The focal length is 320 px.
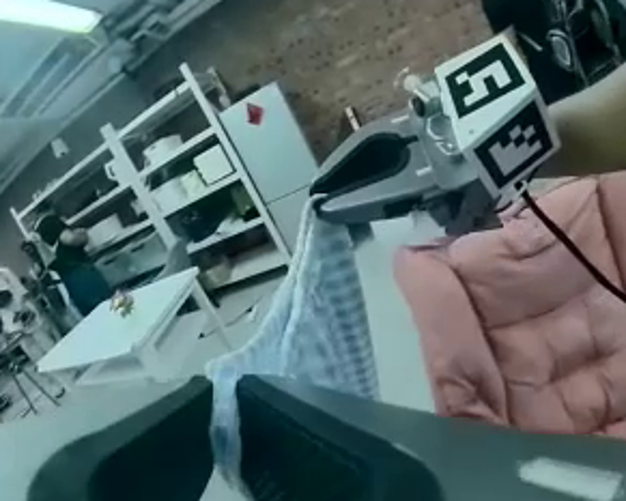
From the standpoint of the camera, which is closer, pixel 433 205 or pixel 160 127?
pixel 433 205

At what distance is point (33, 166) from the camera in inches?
126.08

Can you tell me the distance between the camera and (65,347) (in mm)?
1324

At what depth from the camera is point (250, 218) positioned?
2816 millimetres

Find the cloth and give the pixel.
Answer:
[319,312]

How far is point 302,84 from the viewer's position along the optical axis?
281.7cm

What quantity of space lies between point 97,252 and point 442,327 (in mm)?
3486

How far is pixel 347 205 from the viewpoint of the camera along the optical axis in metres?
0.265

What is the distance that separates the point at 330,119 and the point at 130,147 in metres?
2.048

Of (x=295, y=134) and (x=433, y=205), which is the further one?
(x=295, y=134)

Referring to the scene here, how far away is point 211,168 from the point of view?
2.592 metres

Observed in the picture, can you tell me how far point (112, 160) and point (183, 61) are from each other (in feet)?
4.077

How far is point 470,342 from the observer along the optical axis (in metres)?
0.646

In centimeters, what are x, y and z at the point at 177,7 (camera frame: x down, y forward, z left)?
(-211.0, 216.7, 105.4)

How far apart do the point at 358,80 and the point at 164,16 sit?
1.838 meters

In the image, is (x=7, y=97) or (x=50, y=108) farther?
(x=50, y=108)

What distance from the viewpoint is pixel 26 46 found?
1658 millimetres

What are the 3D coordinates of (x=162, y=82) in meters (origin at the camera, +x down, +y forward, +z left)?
(-1.747, 2.814, 1.483)
